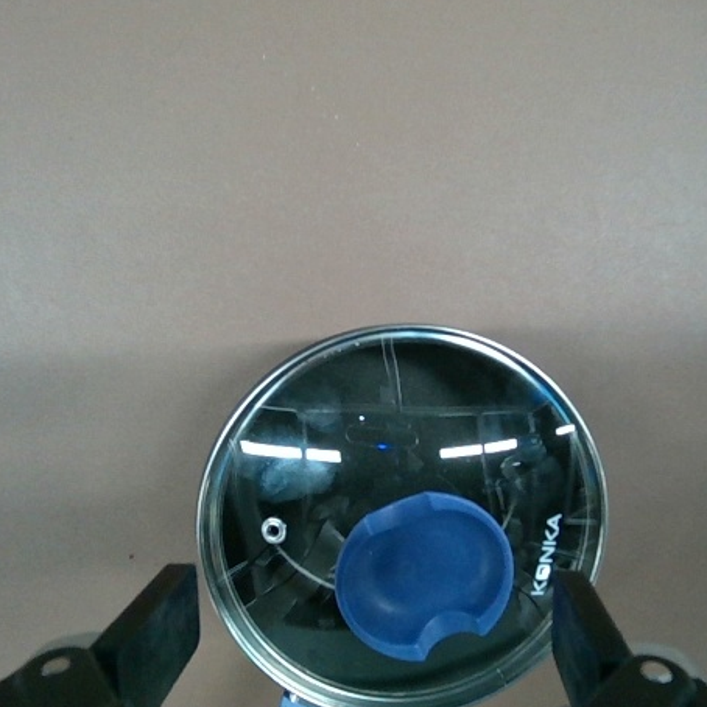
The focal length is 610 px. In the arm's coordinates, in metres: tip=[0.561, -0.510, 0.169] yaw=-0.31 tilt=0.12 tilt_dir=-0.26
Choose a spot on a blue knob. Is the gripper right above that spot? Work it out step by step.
Blue knob: at (425, 580)
Spot straight below the gripper: (369, 547)
Offset right in the picture ≈ 0.019 m
Offset up in the picture ≈ -0.014 m
Picture right, in the arm's axes = (cos(yaw), sin(yaw)) = (cos(-0.31), sin(-0.31)) = (0.952, -0.305)
Picture up, in the arm's axes = (-sin(yaw), cos(yaw)) = (0.305, 0.952)
Move = offset right * picture right + offset up * picture up = 0.019 * (0.952, -0.305) + (-0.014) * (0.305, 0.952) = (0.014, -0.019) m
Goal = tip + move = (0.561, -0.510) + (0.014, -0.019) = (0.575, -0.529) m
Length of the move = sqrt(0.014^2 + (-0.019)^2) = 0.024 m
Lined up (within 0.02 m)? 0.024 >= 0.02, so no
